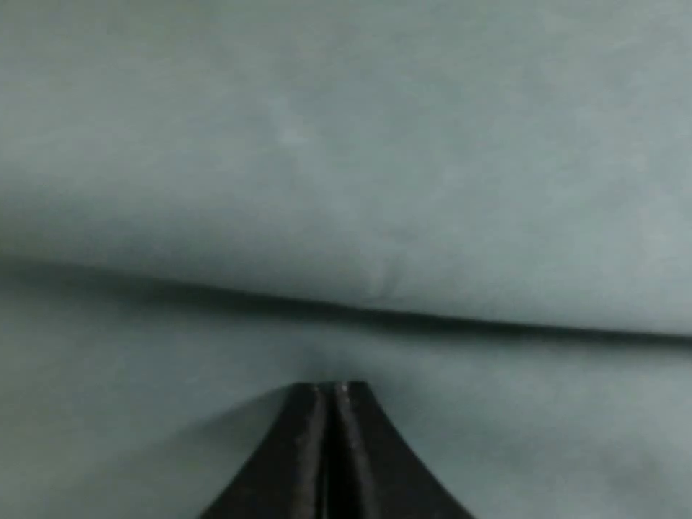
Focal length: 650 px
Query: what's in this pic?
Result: A close-up of grey-green fabric-like material with a fold across it, and dark gripper fingers at the bottom edge.
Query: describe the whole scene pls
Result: A smooth, grey-green surface that looks like cloth fills the frame, with a dark crease running across the middle. Two dark gripper fingers come in from the bottom, close together and pointing up, with a soft shadow to their left. The image is a bit blurry and dim.
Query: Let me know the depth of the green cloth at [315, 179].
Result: 4.4 in
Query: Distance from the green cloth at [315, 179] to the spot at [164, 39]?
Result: 1.3 in
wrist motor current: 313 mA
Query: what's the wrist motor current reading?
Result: 313 mA
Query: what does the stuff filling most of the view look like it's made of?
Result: Fabric, by the look of it
